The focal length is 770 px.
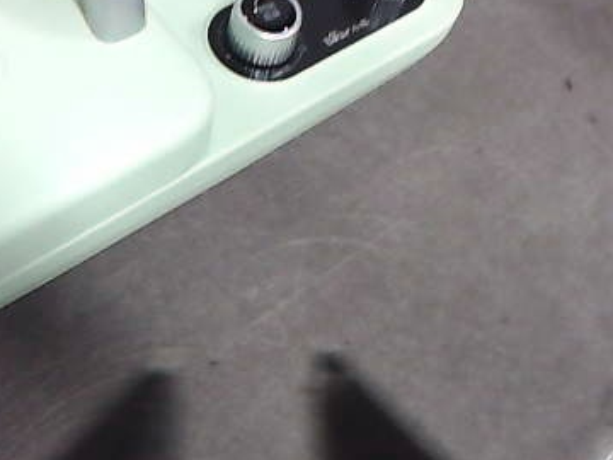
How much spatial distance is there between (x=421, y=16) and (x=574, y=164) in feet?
0.430

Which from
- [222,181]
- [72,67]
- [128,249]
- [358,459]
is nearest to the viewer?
[358,459]

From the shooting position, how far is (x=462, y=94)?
462mm

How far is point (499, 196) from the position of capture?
43.4 cm

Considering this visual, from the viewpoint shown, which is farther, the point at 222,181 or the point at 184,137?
the point at 222,181

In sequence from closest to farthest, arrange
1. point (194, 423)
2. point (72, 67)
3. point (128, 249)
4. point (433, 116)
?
point (72, 67) < point (194, 423) < point (128, 249) < point (433, 116)

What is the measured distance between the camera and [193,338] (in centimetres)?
35.4

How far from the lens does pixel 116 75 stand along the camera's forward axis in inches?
11.89

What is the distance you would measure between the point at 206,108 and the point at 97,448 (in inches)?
8.98

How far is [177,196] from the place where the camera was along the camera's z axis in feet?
1.104

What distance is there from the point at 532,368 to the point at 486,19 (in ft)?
0.749

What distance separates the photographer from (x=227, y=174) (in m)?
0.357

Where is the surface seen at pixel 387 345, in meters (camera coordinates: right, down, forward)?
(0.038, 0.055, 0.377)

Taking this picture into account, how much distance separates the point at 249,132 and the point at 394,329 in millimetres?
120

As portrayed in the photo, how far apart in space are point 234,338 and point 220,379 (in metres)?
0.020

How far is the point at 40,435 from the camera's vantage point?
0.319 m

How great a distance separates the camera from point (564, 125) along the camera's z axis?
471mm

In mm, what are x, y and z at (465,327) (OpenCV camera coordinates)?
(78, 48, 391)

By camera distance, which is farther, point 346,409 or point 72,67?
point 72,67

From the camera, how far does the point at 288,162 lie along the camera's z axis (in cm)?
41.0

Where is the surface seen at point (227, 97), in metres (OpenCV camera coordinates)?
(-0.036, -0.060, 0.348)

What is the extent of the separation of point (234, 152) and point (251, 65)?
0.045 metres

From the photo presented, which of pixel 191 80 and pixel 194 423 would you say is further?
pixel 194 423
